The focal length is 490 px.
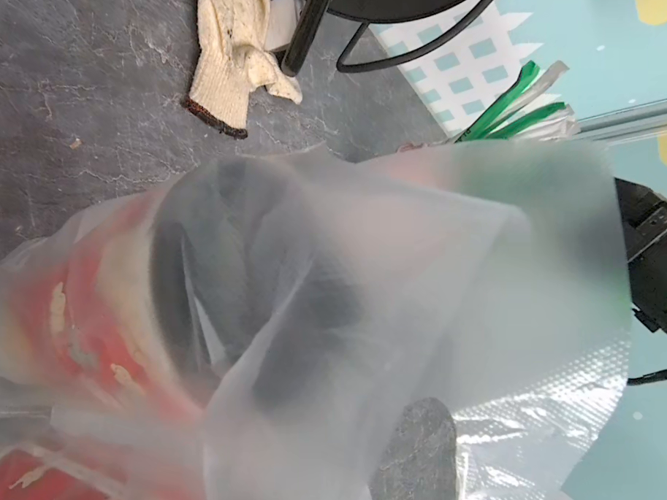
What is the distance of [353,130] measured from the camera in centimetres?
61.4

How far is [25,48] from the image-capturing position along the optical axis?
0.882 feet

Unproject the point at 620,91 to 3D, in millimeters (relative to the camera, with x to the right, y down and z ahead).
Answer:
(405, -214, 845)

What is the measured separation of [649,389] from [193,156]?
706mm

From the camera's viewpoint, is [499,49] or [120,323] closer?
[120,323]

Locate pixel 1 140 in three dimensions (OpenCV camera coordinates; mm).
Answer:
(-190, -59, 251)

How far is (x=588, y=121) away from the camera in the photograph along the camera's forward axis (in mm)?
904

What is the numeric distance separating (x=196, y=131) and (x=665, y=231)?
13.36 inches

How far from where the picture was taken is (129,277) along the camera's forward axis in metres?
0.141

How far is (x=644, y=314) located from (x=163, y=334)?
38.3 cm

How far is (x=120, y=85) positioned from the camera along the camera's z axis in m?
0.326

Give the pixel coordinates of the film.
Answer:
(359, 314)

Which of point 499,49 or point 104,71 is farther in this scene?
point 499,49

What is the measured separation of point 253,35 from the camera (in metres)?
0.438

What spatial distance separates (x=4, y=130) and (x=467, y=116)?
30.91 inches

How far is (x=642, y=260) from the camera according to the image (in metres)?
0.395

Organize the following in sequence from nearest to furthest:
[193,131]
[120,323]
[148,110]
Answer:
[120,323], [148,110], [193,131]

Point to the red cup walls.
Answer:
[87,314]

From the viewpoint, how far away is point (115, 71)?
1.063ft
